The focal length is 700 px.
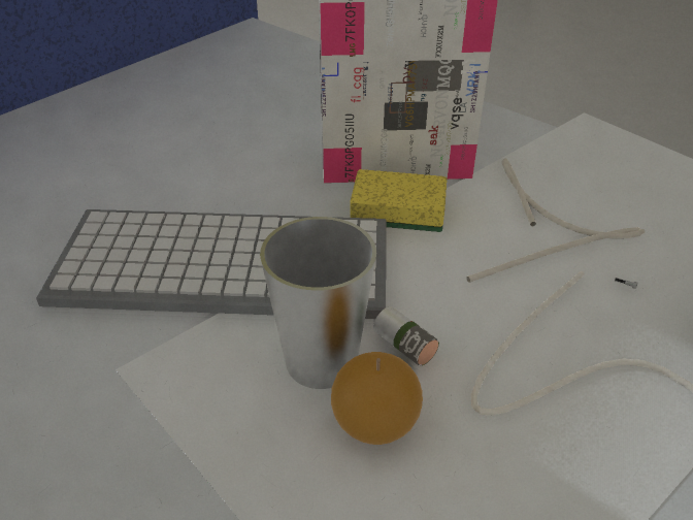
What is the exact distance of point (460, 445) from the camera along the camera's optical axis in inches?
19.92

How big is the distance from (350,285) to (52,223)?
0.39 metres

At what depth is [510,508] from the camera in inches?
18.42

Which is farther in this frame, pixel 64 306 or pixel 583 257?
pixel 583 257

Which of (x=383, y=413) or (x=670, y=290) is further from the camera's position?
(x=670, y=290)

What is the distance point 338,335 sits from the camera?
502mm

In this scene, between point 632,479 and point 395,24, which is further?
point 395,24

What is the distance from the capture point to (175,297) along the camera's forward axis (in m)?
0.60

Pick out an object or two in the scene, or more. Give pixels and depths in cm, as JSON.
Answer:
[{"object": "cup", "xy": [319, 313], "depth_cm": 47.9}, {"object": "sponge", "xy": [400, 199], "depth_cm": 69.1}, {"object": "battery", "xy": [405, 335], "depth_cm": 55.7}, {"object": "keyboard", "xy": [179, 262], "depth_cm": 63.4}]

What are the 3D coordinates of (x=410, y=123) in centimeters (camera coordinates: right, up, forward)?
(6.6, 14.1, 72.3)

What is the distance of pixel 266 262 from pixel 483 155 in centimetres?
40.0

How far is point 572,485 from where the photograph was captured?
1.579ft

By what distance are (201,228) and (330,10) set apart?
236mm

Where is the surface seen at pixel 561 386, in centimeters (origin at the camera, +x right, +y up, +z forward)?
(16.7, -9.8, 54.5)

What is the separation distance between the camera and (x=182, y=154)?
811mm

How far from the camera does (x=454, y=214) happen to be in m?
0.72

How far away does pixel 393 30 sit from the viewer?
65.9 cm

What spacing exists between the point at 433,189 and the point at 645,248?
0.695 feet
